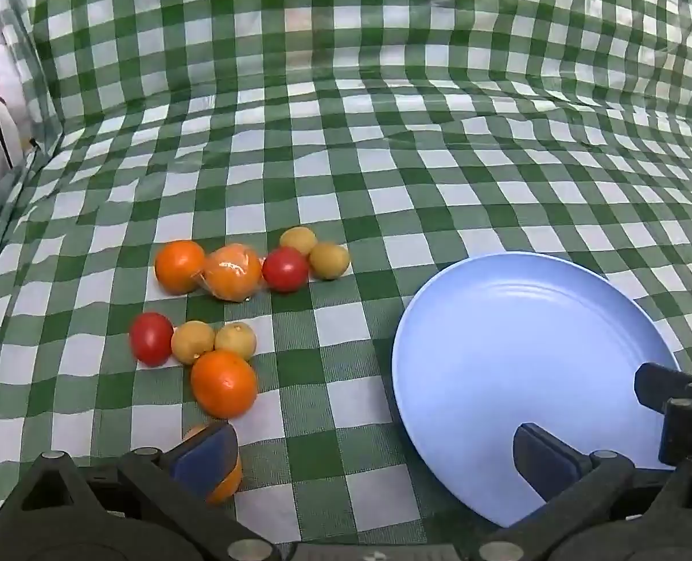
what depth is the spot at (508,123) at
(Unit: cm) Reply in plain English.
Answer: That's 45.2 cm.
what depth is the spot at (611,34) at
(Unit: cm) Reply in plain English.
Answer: That's 48.9 cm.
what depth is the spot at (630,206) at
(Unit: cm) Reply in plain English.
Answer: That's 37.6 cm.
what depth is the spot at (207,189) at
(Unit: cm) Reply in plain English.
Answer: That's 36.5 cm.
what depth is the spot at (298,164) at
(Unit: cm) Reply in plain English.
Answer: That's 38.8 cm.
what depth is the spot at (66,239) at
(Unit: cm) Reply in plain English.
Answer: That's 31.9 cm.
